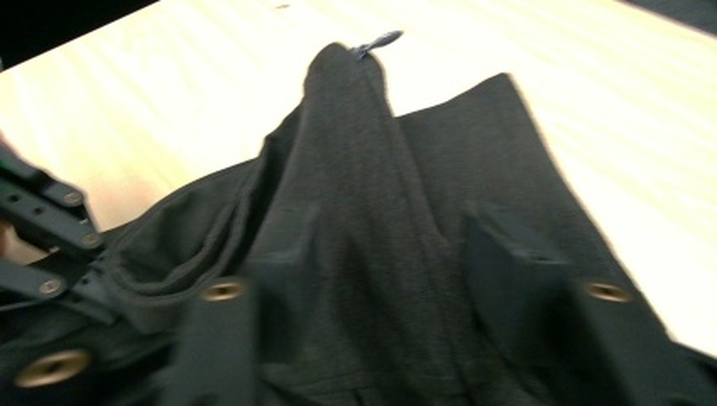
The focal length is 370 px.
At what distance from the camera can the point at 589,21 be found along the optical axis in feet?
1.042

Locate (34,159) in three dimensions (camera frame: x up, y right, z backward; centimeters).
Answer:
(3.3, -24.2, -27.4)

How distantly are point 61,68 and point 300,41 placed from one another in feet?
0.716

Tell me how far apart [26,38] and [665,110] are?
1.889 ft

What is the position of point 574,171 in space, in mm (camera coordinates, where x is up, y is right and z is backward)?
(21, 142, -238)

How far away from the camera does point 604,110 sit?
263 mm

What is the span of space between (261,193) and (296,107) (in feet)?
0.274

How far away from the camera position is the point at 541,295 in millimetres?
69

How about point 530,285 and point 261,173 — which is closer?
point 530,285

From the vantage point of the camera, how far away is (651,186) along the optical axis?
0.228m

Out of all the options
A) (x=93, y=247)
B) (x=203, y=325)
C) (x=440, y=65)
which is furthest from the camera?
(x=440, y=65)

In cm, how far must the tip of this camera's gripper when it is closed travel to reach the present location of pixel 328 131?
12.3

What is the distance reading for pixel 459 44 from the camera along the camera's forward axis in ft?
1.021

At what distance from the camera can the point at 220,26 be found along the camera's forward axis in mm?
353

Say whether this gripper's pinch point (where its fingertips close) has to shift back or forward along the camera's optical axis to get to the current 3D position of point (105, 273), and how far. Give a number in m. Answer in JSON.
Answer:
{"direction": "forward", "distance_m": 0.054}

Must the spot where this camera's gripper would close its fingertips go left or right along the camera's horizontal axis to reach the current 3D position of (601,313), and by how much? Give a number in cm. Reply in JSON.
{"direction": "right", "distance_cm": 3.1}

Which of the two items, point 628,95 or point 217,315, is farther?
point 628,95

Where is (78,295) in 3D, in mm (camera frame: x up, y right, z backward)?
(-41, -124, -162)

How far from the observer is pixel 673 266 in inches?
7.89

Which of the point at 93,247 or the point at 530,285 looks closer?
the point at 530,285

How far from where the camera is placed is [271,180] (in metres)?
0.221

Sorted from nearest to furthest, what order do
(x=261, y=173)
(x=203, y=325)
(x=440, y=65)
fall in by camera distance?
(x=203, y=325) → (x=261, y=173) → (x=440, y=65)

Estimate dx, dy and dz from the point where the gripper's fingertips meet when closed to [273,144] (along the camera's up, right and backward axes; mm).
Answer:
(47, -63, -124)

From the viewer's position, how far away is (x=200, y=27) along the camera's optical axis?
1.163 ft

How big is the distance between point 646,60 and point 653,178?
0.119 meters

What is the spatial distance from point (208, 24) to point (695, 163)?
0.411 m

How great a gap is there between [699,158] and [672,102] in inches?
2.02
